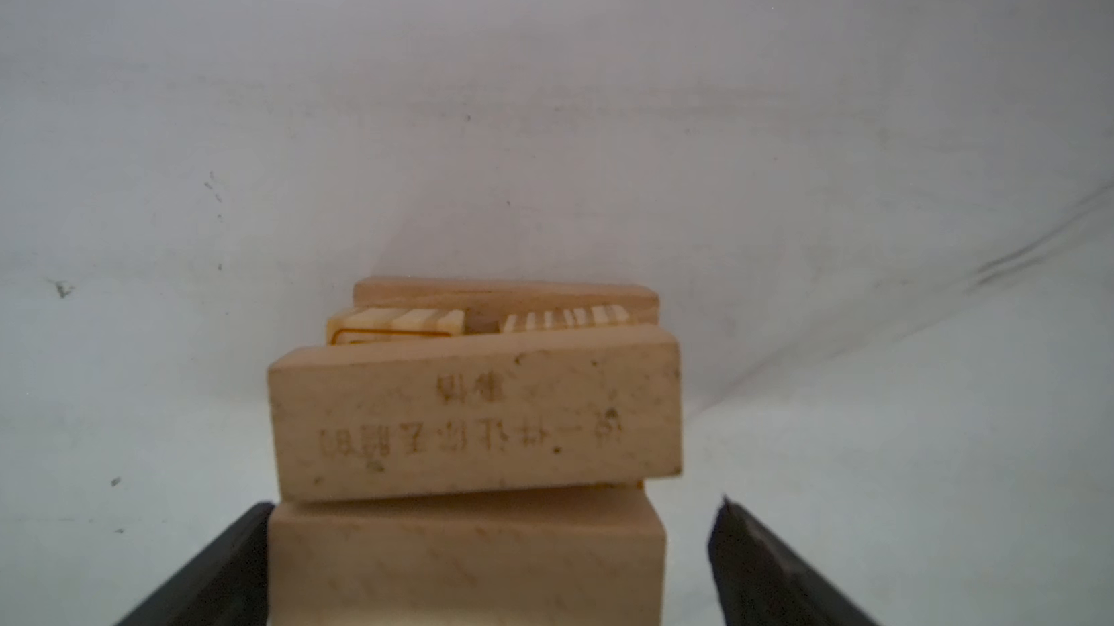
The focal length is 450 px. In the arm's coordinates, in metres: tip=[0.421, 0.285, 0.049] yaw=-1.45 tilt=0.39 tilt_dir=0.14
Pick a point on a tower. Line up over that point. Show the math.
Tower: at (471, 422)
Going straight down, the gripper lands at: (489, 529)
Offset right in the image ≈ -0.003 m
Offset up in the image ≈ 0.026 m
Image right, in the arm's axes = (cos(yaw), sin(yaw)) = (cos(-1.45), sin(-1.45)) = (0.121, -0.993)
Image up, in the arm's axes = (-sin(yaw), cos(yaw)) = (0.993, 0.121)
Move = offset right × image right + offset up × image up = -0.003 × (0.121, -0.993) + 0.026 × (0.993, 0.121) = (0.025, 0.006) m
New position = tip + move = (0.421, 0.285) + (0.025, 0.006) = (0.446, 0.291) m
Distance to move = √(0.025² + 0.006²) = 0.026 m
Lined up before the move (within 0.02 m)? 0.026 ≥ 0.02, so no
